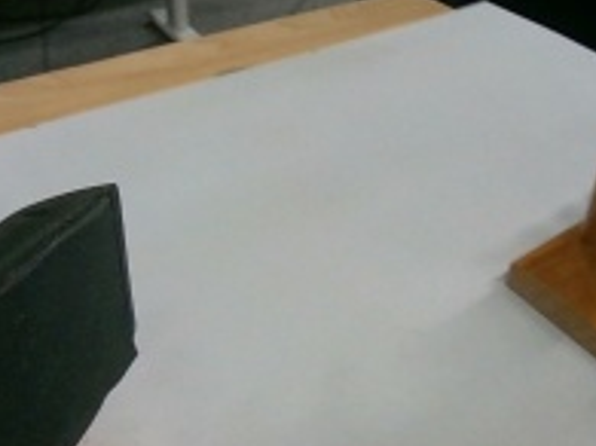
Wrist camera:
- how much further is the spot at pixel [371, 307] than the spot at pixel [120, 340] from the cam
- 8.3 inches.
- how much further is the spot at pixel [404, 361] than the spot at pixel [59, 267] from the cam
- 7.8 inches.
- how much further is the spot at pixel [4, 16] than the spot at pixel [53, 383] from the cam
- 74.0 inches.
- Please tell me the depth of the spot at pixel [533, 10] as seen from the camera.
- 46.2 inches.
